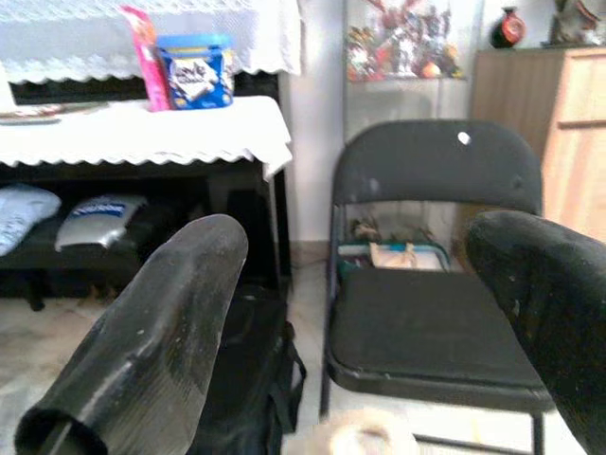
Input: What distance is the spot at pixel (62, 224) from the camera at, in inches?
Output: 41.5 in.
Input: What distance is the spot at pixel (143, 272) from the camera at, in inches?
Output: 2.8 in.
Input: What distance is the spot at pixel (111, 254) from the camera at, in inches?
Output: 37.9 in.
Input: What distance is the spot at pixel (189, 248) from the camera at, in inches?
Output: 2.9 in.
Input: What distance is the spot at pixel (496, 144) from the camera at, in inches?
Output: 31.0 in.
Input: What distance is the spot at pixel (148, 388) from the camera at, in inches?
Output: 2.5 in.
